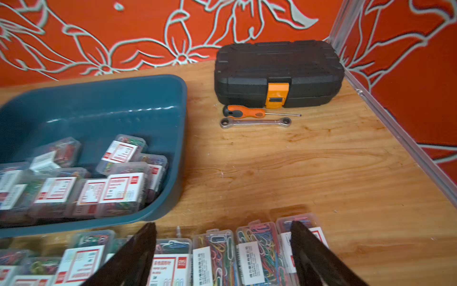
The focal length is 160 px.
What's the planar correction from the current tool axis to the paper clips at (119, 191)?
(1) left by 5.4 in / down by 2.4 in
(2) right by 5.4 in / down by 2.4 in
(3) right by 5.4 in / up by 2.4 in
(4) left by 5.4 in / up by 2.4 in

(1) left by 5.4 in / down by 2.4 in

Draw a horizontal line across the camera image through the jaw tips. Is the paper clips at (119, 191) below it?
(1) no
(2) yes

(1) no

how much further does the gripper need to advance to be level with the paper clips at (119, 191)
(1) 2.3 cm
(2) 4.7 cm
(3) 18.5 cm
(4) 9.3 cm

(4) 9.3 cm

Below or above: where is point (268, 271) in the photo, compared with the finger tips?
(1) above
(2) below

(2) below

